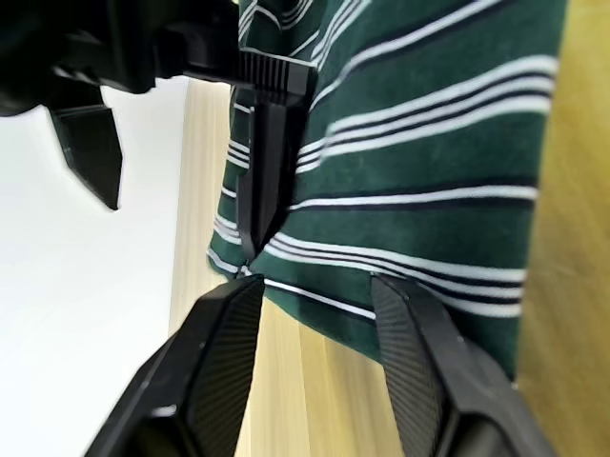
the hem at (540, 143) camera distance: 7.0 cm
the point at (424, 18) distance from viewpoint: 8.5 cm
sensor-to-point at (409, 176) distance: 9.1 cm
more distant of the point at (584, 421) / the point at (376, 37): The point at (376, 37)
the point at (416, 259) depth from viewpoint: 8.9 cm
the point at (465, 161) depth from viewpoint: 8.1 cm
the point at (490, 273) camera range: 7.6 cm
